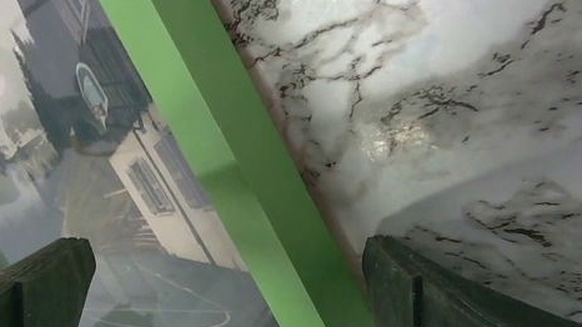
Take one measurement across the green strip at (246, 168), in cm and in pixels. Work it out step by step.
Physical size ≈ 2.7 cm
Endpoints: (206, 190), (284, 148)
Size in the image = √((284 − 206)² + (190 − 148)²) = 89 px
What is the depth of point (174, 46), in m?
0.13
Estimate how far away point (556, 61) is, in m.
0.10
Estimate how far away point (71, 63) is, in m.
0.20
